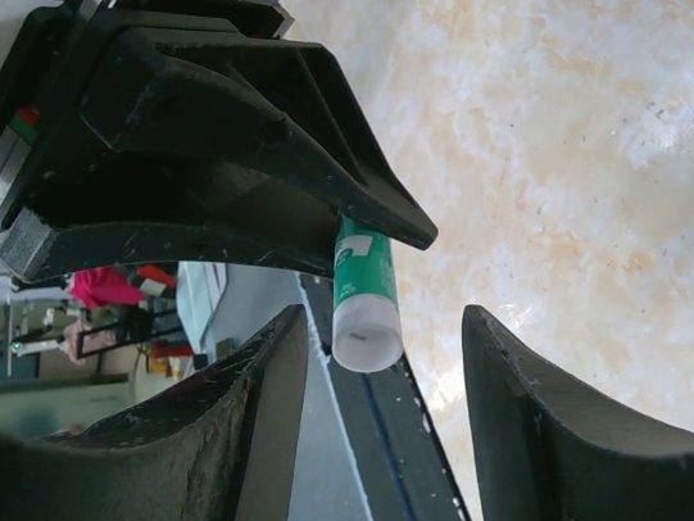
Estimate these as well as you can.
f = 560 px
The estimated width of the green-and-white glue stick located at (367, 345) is 1.8 cm.
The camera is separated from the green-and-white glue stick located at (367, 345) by 15.3 cm.
